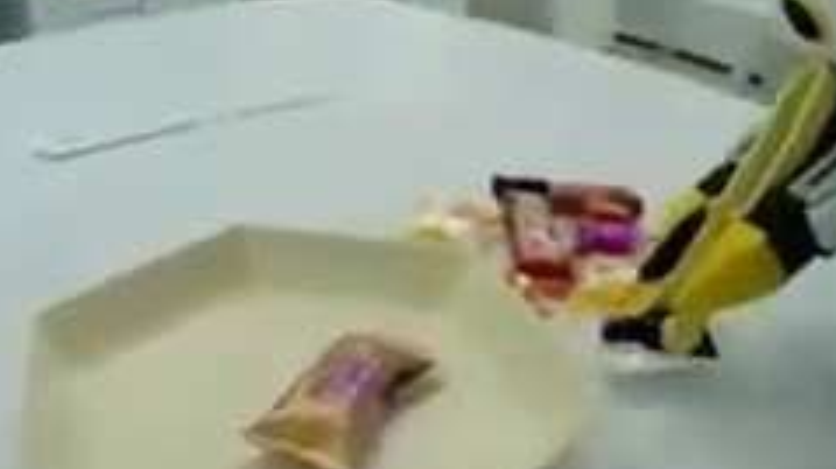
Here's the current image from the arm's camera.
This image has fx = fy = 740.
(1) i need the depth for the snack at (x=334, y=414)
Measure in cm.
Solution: 25
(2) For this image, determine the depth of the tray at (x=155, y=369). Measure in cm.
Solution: 30
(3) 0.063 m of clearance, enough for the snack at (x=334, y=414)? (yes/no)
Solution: yes
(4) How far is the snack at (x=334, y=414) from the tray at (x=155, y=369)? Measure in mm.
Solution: 92
